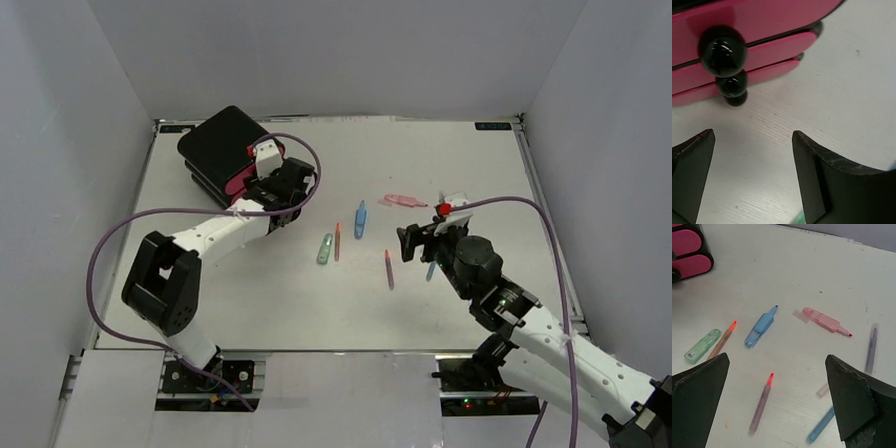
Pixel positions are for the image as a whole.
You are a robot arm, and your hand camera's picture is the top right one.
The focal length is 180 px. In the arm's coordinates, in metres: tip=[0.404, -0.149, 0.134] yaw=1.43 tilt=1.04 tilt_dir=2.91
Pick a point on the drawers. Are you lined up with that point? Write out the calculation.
Drawers: at (753, 47)
Where the gripper would land if lowered straight down: (744, 137)
Error right in the image ≈ -0.001 m
Error up in the image ≈ 0.071 m
Image right, in the arm's axes = (cos(yaw), sin(yaw)) = (cos(1.43), sin(1.43)) = (0.140, 0.990)
Image up, in the arm's axes = (-sin(yaw), cos(yaw)) = (-0.990, 0.140)
Move = error right × image right + error up × image up = -0.001 × (0.140, 0.990) + 0.071 × (-0.990, 0.140) = (-0.070, 0.009) m
Target = tip + move = (0.404, -0.149) + (-0.070, 0.009) = (0.334, -0.140) m
Length of the move = √((-0.070)² + 0.009²) = 0.071 m
Lined up (within 0.02 m)? 0.071 ≥ 0.02, so no
